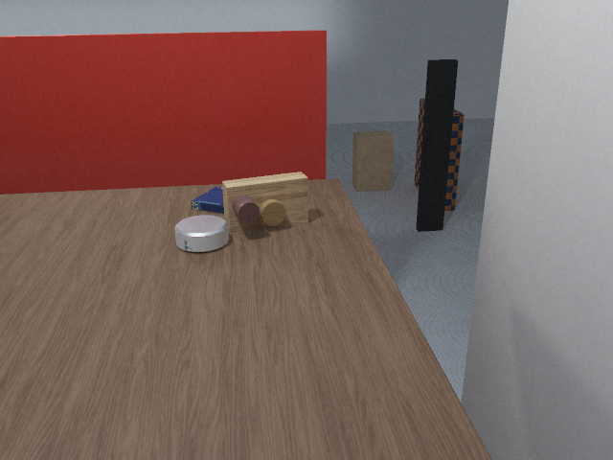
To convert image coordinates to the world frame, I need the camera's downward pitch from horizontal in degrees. about 23°
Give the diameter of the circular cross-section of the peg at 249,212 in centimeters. about 3.6 cm
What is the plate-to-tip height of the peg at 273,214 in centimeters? about 1.5 cm
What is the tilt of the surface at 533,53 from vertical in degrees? about 0°
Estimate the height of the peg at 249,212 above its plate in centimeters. about 4.2 cm
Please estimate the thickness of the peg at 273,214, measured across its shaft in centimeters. about 4.3 cm
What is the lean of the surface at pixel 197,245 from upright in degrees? about 0°
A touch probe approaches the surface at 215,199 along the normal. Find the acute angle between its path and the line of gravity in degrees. about 2°
